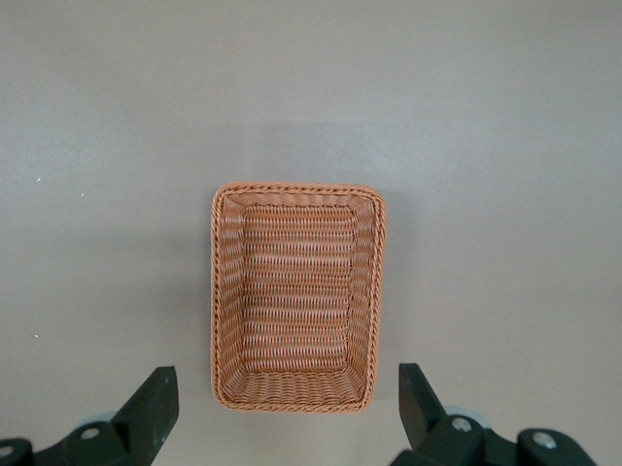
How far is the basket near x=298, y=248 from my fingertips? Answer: Around 423mm, I'd say.
